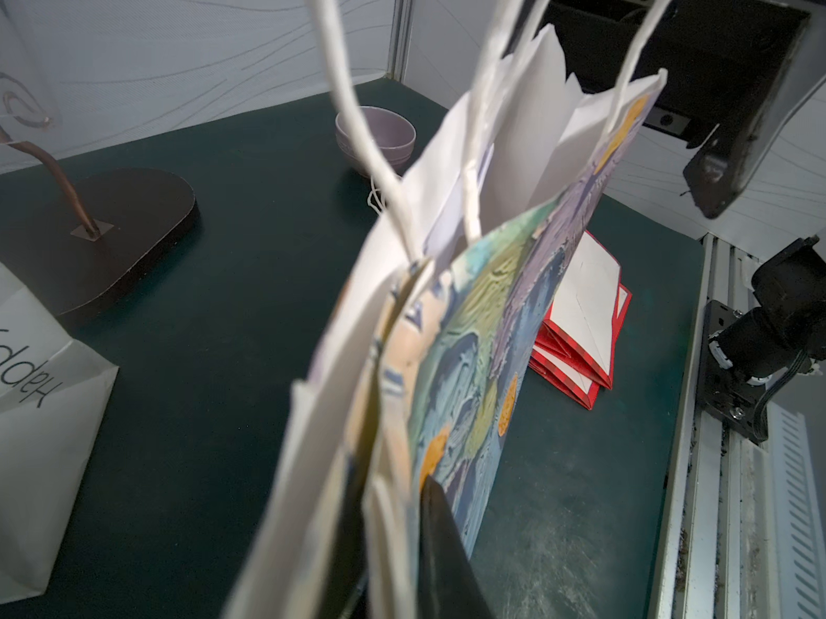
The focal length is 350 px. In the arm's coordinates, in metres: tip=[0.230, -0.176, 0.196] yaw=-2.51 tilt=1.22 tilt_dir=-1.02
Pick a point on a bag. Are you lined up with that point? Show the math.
Bag: pixel (17, 384)
Spot straight below the gripper: (364, 588)
Error right in the picture ≈ -0.217 m
Error up in the picture ≈ 0.081 m
Picture right, in the arm's axes = (cos(yaw), sin(yaw)) = (cos(-2.51), sin(-2.51)) = (-0.807, -0.590)
Picture up, in the arm's axes = (-sin(yaw), cos(yaw)) = (0.590, -0.807)
Move = error right × picture right + error up × picture up = -0.217 × (-0.807, -0.590) + 0.081 × (0.590, -0.807) = (0.223, 0.063) m
Target = tip + move = (0.230, -0.176) + (0.223, 0.063) = (0.453, -0.113) m
Length of the move = √(0.223² + 0.063²) = 0.232 m
Lined up (within 0.02 m)? 0.232 ≥ 0.02, so no
